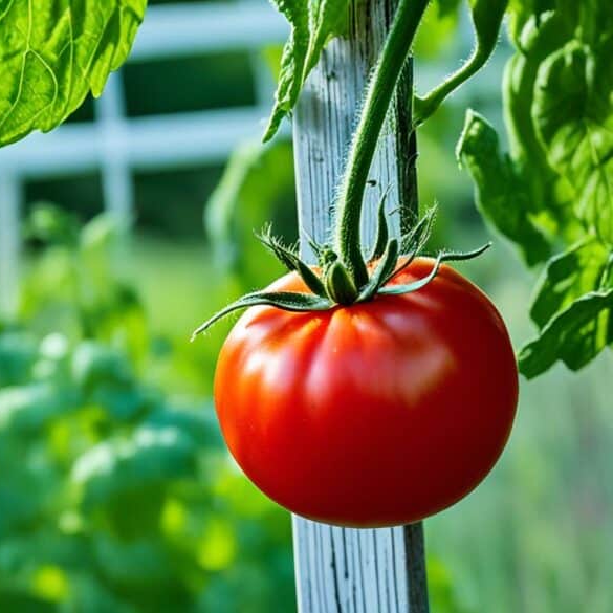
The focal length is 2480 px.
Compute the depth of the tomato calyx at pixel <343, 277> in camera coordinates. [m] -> 0.687
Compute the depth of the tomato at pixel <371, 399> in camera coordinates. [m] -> 0.681
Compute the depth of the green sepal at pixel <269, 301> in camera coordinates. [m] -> 0.696
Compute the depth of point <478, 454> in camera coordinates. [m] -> 0.687
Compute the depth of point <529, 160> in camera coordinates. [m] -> 0.863
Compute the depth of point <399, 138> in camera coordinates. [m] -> 0.742
